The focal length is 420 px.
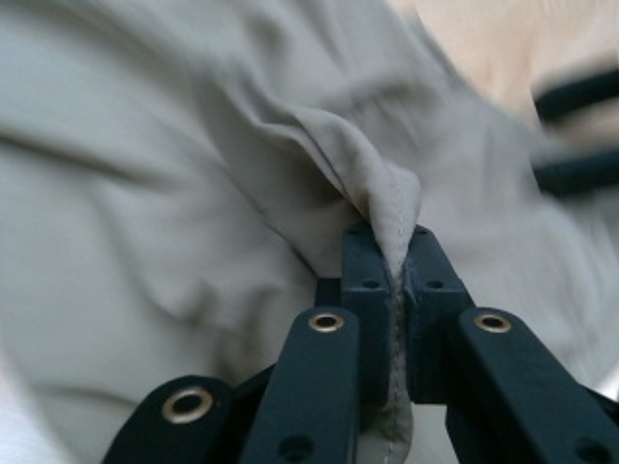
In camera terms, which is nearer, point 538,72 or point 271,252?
point 271,252

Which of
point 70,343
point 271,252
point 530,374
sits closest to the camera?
point 530,374

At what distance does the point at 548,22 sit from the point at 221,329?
29.6 centimetres

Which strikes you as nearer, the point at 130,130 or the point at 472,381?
the point at 472,381

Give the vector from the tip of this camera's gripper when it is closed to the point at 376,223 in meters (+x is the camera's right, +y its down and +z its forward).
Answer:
(-0.001, -0.009, 0.000)

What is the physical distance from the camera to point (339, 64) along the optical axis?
0.212 meters

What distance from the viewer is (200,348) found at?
14.3cm

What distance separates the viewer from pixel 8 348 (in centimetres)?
13.2

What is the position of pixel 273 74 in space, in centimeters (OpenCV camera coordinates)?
(-1.7, -7.6, 20.2)

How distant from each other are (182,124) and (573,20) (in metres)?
0.279

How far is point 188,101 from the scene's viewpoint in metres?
0.191

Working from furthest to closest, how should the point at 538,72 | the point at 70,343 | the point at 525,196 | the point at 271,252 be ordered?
the point at 538,72 > the point at 525,196 > the point at 271,252 > the point at 70,343

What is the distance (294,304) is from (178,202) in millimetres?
64

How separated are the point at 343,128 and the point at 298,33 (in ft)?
0.270

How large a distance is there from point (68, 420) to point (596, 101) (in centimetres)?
25.3

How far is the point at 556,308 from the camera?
17.8 cm

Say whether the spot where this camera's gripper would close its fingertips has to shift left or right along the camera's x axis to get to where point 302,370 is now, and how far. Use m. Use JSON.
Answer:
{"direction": "left", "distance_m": 0.020}

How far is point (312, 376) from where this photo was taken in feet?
0.200

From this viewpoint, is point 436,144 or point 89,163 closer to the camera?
point 89,163

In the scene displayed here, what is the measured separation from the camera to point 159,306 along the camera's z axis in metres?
0.148

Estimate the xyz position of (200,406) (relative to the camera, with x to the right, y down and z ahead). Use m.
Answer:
(-0.016, 0.025, 0.062)

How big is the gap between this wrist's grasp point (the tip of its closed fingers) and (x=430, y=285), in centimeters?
2.9

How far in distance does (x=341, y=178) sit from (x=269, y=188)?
39mm

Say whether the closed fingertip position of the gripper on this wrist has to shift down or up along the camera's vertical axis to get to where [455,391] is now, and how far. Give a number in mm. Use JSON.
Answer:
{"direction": "down", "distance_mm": 22}

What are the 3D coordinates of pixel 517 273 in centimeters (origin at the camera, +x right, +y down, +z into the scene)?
(9.3, 1.9, 18.1)

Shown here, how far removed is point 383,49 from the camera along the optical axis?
0.726 feet

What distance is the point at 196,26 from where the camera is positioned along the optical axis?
0.657ft
